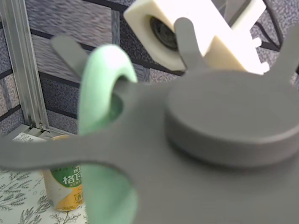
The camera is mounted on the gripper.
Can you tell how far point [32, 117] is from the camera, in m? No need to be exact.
0.75 meters.
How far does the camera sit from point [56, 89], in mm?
724 millimeters.
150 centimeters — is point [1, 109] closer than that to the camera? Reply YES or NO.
YES.
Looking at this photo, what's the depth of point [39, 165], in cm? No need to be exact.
7 centimeters.
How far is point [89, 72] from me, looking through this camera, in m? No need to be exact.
0.09 meters.
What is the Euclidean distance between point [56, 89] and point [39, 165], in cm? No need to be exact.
68 centimeters.
